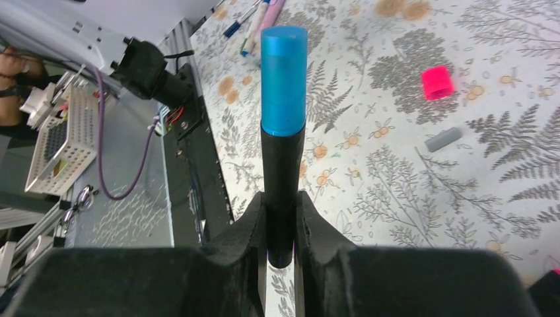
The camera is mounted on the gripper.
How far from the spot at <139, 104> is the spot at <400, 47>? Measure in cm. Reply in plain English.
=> About 64.2 cm.
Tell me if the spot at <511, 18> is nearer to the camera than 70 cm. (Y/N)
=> Y.
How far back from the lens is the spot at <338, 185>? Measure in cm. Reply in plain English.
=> Close to 33.2 cm.
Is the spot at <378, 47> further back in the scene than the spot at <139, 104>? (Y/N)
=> N.
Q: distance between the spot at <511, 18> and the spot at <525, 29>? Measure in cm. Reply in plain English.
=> I get 2.1 cm.
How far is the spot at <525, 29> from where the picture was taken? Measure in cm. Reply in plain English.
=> Its depth is about 27.6 cm.
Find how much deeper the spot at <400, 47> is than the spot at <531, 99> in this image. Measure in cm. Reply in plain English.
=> Around 9.6 cm, I think.
